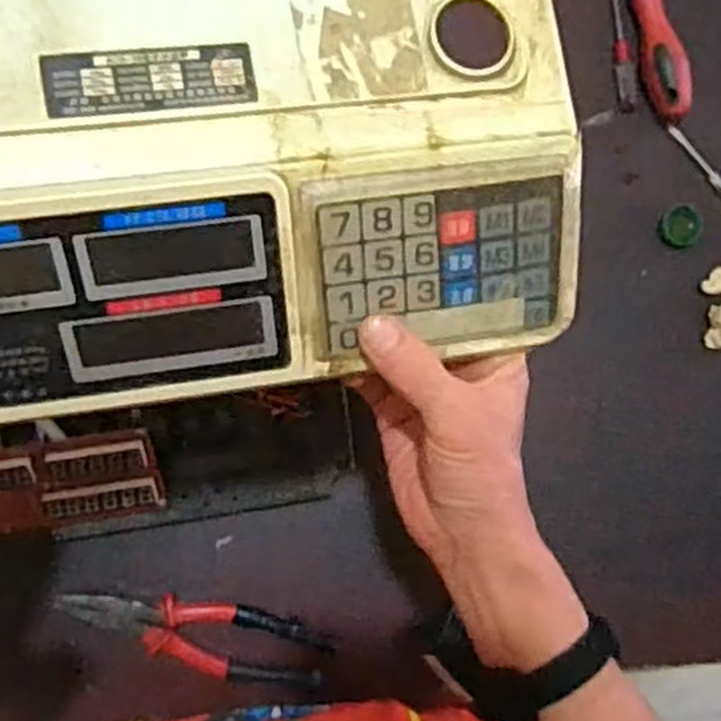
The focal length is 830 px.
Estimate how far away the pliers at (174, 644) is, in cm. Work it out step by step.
Opposite edges: (56, 609), (333, 639)
Actual span across the line of sight ≈ 21.2 cm
Apparent span = √((333 − 56)² + (639 − 609)²) = 279 px
Depth = focal length × actual span / apparent span = 830 × 21.2 / 279 = 63.1 cm
